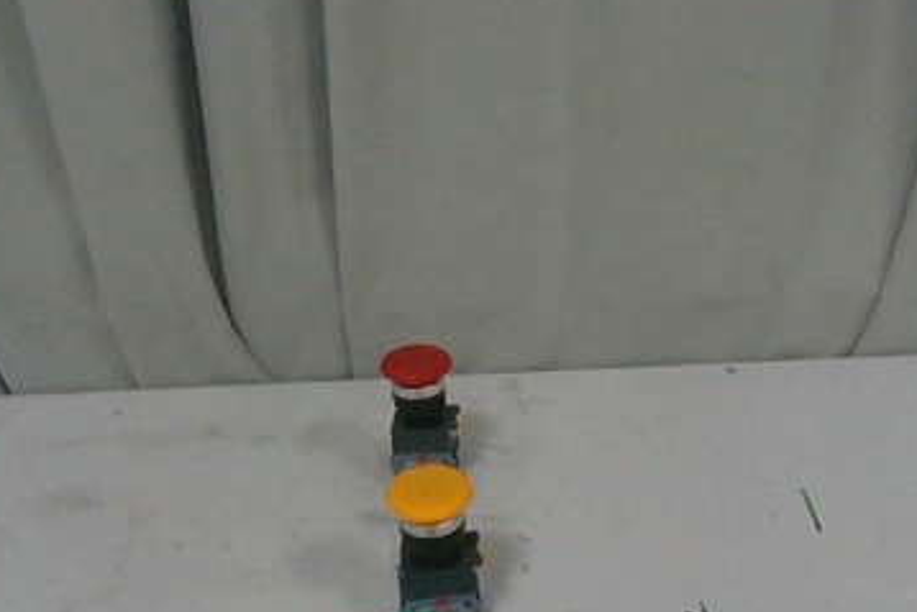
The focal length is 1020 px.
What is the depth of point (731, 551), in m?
0.518
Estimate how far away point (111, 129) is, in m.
0.543
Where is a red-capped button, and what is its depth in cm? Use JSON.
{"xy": [416, 364], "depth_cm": 53.6}
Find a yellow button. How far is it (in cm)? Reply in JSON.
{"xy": [431, 492], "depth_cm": 43.7}
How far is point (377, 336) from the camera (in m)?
0.646
